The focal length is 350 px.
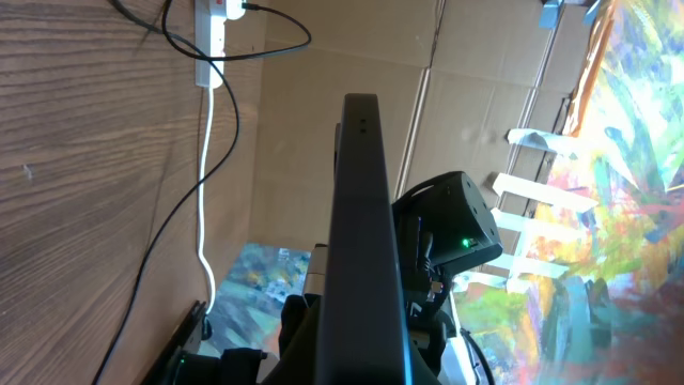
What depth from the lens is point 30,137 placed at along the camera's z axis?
25.4 centimetres

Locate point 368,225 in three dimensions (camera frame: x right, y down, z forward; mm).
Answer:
(6, 8, 82)

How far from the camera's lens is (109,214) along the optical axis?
36.3 cm

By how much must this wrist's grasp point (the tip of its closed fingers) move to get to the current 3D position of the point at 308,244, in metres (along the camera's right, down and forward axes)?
(-0.109, 0.129, 1.009)

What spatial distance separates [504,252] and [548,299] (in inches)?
9.98

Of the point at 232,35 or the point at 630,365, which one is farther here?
the point at 630,365

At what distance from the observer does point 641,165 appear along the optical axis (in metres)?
1.02

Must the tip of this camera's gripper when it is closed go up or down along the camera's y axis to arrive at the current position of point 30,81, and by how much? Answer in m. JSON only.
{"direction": "up", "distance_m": 0.114}

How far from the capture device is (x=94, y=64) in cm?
30.8

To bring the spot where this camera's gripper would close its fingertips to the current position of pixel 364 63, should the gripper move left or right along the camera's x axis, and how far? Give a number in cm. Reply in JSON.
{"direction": "right", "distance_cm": 6.0}

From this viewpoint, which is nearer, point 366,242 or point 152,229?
point 366,242

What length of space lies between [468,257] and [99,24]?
37.3 cm

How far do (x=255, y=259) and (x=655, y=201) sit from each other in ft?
4.13

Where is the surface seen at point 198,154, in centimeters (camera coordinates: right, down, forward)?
(-24.2, -6.4, 58.0)

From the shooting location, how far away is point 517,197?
3.454ft

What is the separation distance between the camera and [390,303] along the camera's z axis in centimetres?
6.8

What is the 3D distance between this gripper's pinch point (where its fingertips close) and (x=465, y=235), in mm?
168

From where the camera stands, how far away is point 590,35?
0.91 metres

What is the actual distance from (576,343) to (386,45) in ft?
3.98

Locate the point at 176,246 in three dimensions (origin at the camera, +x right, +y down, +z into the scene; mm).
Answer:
(-263, 85, 548)

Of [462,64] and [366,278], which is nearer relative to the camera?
[366,278]

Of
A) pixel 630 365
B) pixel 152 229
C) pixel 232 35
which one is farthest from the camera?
pixel 630 365

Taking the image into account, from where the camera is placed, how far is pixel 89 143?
0.32 m

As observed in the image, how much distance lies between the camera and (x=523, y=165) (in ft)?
3.35

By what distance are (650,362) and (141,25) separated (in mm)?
1780

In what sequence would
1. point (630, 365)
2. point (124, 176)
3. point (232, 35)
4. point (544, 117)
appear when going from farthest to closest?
point (630, 365) > point (544, 117) > point (232, 35) > point (124, 176)

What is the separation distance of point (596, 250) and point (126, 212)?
1298 millimetres
